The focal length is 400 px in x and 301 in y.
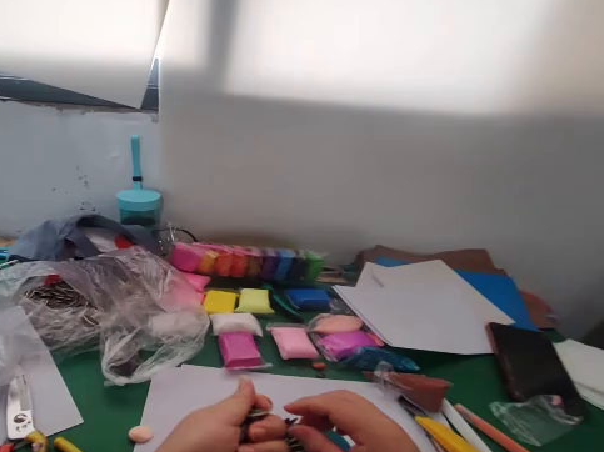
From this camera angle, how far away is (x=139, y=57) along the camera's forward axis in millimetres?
538

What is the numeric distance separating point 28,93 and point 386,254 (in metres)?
0.689

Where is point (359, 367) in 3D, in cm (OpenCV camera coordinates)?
(6.9, 23.5, 51.3)

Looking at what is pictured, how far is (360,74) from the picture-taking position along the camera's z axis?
0.598m

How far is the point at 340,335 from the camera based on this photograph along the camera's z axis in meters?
0.560

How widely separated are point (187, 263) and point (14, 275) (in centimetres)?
26.7

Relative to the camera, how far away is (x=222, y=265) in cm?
63.9

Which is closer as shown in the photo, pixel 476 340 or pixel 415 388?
pixel 415 388

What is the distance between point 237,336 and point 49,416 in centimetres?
24.9

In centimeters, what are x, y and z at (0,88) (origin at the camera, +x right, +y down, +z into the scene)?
(-45.1, -28.2, 53.5)

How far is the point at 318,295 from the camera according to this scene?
653 millimetres

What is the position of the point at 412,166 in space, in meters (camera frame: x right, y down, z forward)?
(0.160, -0.119, 0.693)

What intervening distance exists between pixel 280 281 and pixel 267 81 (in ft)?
1.314

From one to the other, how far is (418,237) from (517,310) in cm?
21.2

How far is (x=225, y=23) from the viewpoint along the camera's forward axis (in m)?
0.540

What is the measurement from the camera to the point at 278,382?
0.466 meters

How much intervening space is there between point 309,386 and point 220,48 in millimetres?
587

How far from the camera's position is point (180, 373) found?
0.442 meters

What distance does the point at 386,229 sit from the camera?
76.2 centimetres
